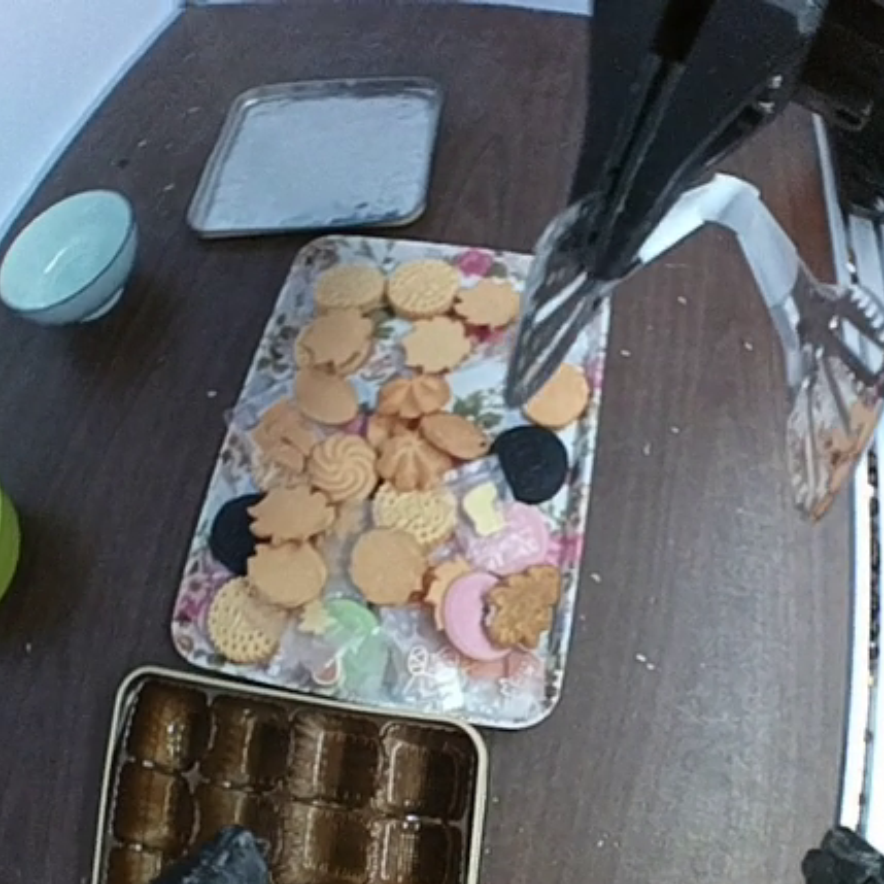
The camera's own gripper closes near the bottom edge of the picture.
the tan cookie @ [390, 565] approach depth from the gripper tips	24.1cm
required lateral move for the tan cookie @ [390, 565]	Left
